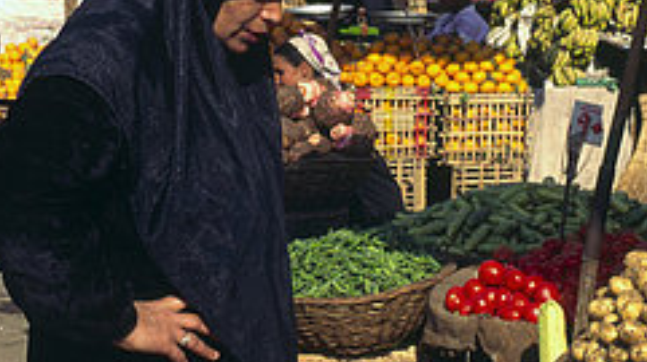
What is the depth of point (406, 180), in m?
10.398
